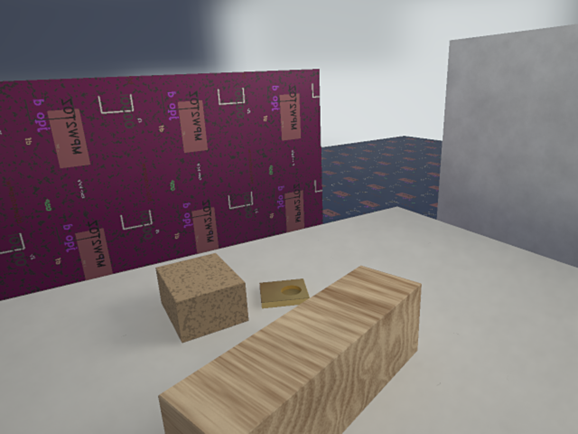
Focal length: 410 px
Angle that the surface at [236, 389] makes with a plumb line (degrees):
90
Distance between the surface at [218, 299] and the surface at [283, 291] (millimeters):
109
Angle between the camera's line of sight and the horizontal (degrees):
19
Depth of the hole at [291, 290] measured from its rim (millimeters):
5
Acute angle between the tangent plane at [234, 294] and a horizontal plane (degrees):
90
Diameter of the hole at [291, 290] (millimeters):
27
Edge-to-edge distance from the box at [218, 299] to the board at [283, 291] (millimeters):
25
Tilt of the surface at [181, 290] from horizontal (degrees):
0
